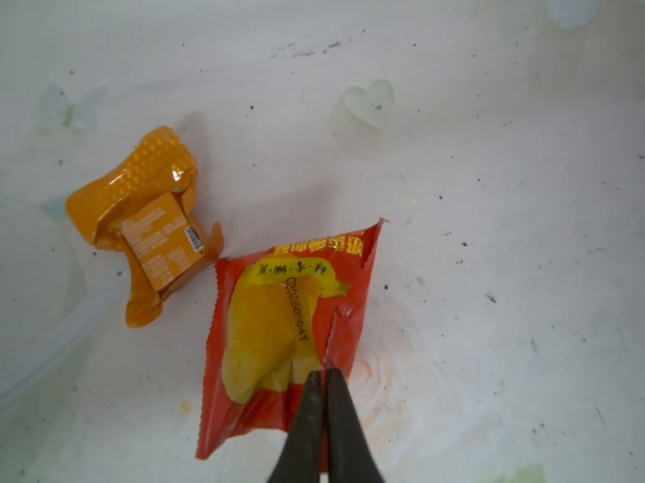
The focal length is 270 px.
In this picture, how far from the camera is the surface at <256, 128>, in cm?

It's roughly 17.8 centimeters from the lens.

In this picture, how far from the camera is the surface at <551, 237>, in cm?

It's roughly 16.0 centimeters from the lens.

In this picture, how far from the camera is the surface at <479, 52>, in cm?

It's roughly 18.7 centimeters from the lens.

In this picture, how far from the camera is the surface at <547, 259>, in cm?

It's roughly 15.7 centimeters from the lens.

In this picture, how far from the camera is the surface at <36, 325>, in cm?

It's roughly 15.6 centimeters from the lens.

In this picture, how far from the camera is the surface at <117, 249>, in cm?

It's roughly 14.1 centimeters from the lens.

